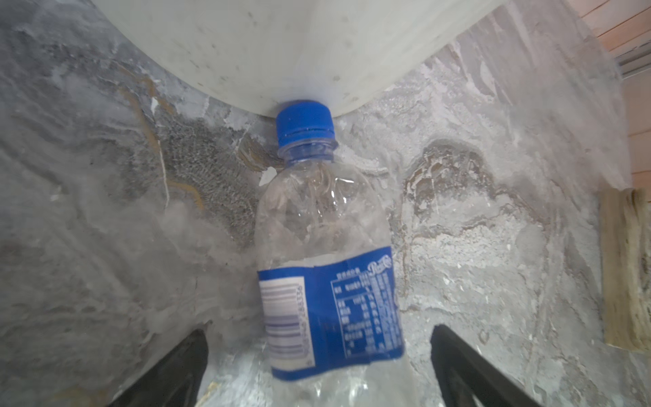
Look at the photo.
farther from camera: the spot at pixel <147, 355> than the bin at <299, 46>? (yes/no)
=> Yes
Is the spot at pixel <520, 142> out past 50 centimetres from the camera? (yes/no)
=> No
